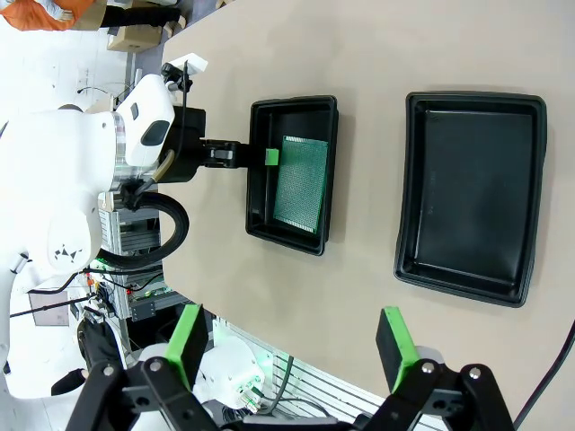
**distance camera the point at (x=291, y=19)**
15.7 in

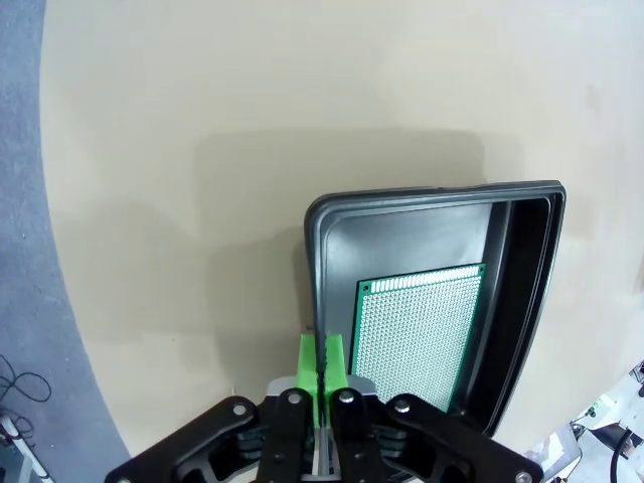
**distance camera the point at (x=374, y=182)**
6.4 in

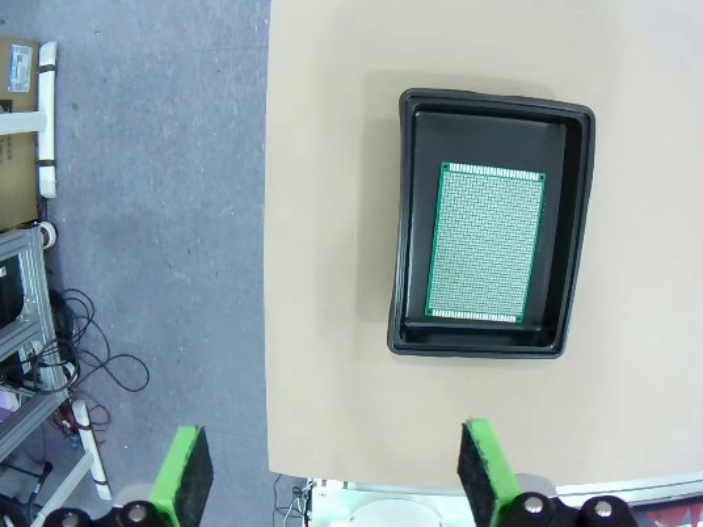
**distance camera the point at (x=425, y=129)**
12.9 in

